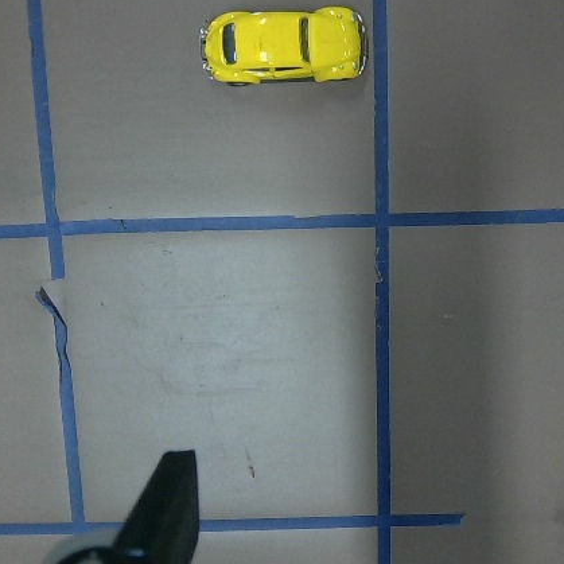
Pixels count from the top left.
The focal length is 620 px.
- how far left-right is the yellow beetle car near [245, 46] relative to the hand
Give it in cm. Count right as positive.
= -7.2
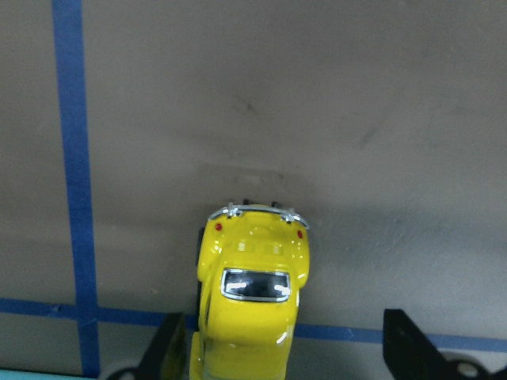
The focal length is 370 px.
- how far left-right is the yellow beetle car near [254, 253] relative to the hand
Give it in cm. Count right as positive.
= -1.2
